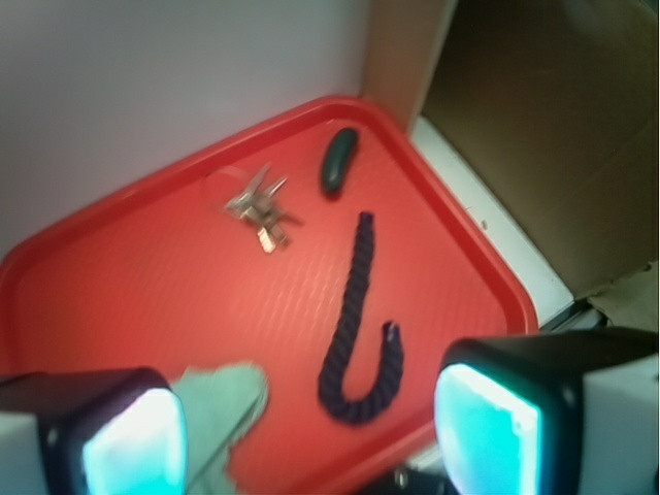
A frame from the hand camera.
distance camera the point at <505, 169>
292 mm
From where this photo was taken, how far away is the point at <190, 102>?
284 mm
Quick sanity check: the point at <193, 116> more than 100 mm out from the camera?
Yes
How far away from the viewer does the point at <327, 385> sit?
250 mm
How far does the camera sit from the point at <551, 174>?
253 mm
